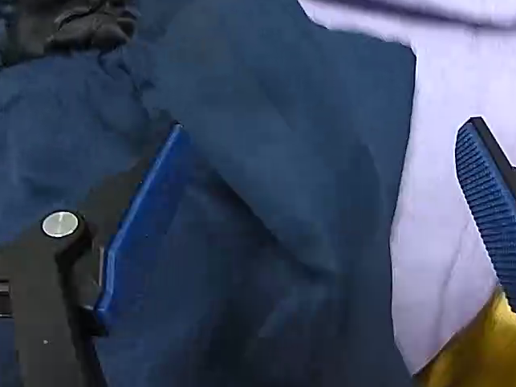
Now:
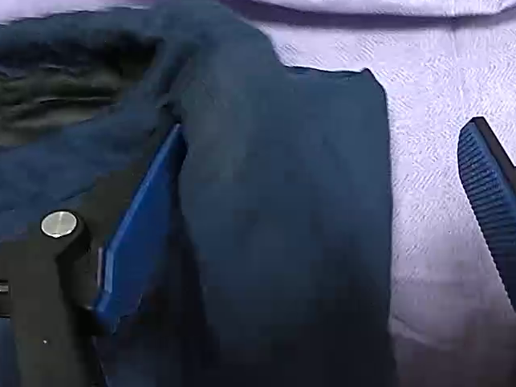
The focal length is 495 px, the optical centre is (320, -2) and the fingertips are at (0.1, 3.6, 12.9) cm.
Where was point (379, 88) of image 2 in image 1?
[413, 57]
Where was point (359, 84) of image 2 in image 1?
[400, 54]
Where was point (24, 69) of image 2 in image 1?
out of view
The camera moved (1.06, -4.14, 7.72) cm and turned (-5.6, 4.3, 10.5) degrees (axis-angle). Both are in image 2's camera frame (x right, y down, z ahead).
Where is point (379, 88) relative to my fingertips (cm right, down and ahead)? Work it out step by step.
Same point in image 1: (413, 57)
Lens distortion: small
Without the rotation = (413, 57) rotated by (5.6, -4.3, -10.5) degrees = (379, -6)
Parallax in y = -6 - 88 = -94 px
Pixels from centre = -6 - (-2) = -4 px
Depth = (focal length · move down - pixels from centre · move ahead) / parallax = (495 · (-4.14) - (-4) · 7.72) / (-94) = (-2049.3 - (-30.88)) / (-94) = -2018.42 / (-94) = 21.5 cm
Right of the camera = (x - centre x) · depth / focal length = (379 - 320) · 21.5 / 495 = 2.6 cm
Down from the camera = (y - centre y) · depth / focal length = (88 - (-2)) · 21.5 / 495 = 3.9 cm
Offset = (right, down, depth) - fingertips = (2.6, 3.9, 21.5) - (0.1, 3.6, 12.9) = (2.5, 0.3, 8.6) cm
Between the fingers? no
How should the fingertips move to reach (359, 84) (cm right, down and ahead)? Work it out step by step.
Same point in image 1: (400, 54)
Lens distortion: small
Without the rotation = (400, 54) rotated by (5.6, -4.3, -10.5) degrees = (366, -7)
Parallax in y = -7 - 84 = -91 px
Pixels from centre = -7 - (-2) = -5 px
Depth = (focal length · move down - pixels from centre · move ahead) / parallax = (495 · (-4.14) - (-5) · 7.72) / (-91) = (-2049.3 - (-38.6)) / (-91) = -2010.7 / (-91) = 22.1 cm
Right of the camera = (x - centre x) · depth / focal length = (359 - 320) · 22.1 / 495 = 1.7 cm
Down from the camera = (y - centre y) · depth / focal length = (84 - (-2)) · 22.1 / 495 = 3.8 cm
Offset = (right, down, depth) - fingertips = (1.7, 3.8, 22.1) - (0.1, 3.6, 12.9) = (1.6, 0.2, 9.2) cm
Between the fingers? no
